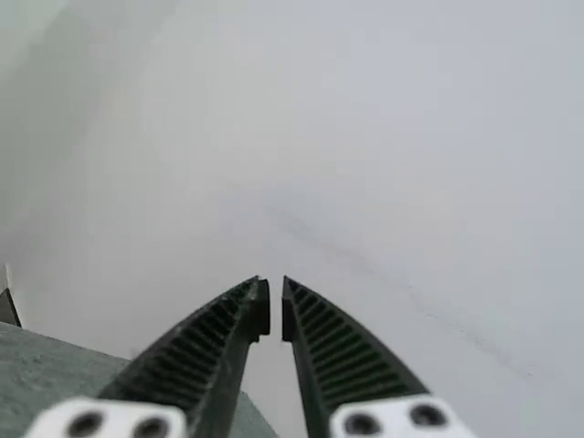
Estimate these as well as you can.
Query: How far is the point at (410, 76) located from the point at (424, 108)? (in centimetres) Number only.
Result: 2.8
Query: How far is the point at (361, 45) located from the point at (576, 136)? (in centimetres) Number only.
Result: 16.0
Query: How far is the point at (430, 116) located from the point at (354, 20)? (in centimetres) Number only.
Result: 10.2
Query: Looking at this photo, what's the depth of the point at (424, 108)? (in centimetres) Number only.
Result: 29.6
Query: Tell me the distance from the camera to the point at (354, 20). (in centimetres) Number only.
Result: 32.7
